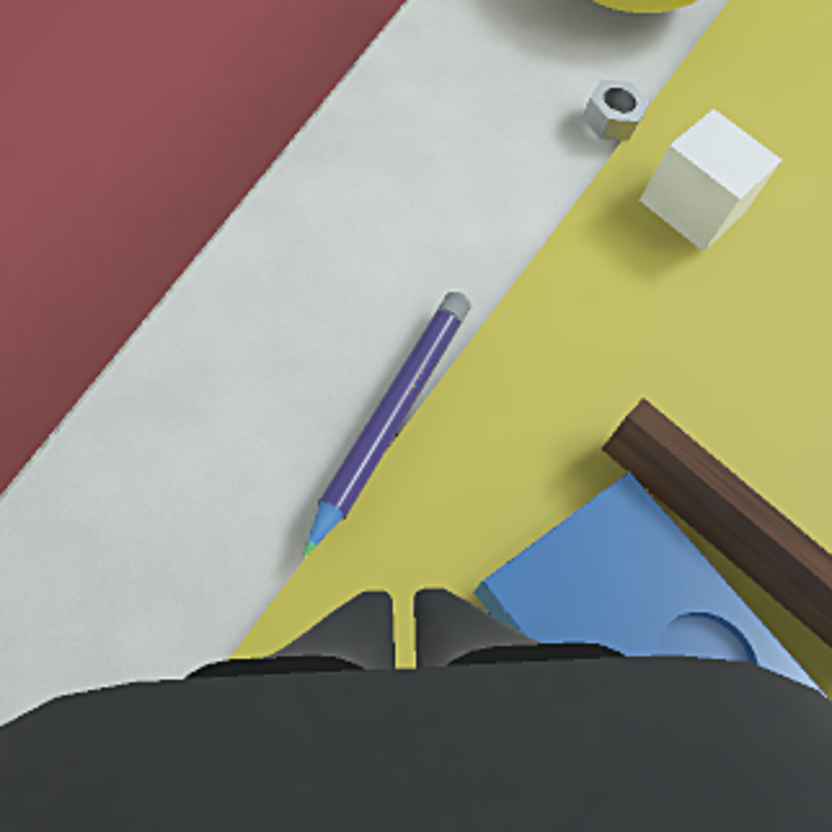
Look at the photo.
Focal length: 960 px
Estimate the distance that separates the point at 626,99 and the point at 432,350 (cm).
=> Approximately 13.5 centimetres
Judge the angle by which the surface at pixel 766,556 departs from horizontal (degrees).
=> Approximately 90 degrees
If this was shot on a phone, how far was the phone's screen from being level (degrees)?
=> Approximately 28 degrees
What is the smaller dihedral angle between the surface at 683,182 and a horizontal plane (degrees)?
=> Approximately 90 degrees
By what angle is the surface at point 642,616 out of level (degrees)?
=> Approximately 0 degrees
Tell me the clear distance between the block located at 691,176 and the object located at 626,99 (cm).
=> Approximately 1.9 centimetres
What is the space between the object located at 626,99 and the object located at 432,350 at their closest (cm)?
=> Approximately 9.4 centimetres
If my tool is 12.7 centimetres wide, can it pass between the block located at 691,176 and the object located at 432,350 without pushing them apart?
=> No
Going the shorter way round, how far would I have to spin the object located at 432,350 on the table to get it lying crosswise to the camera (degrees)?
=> Approximately 63 degrees
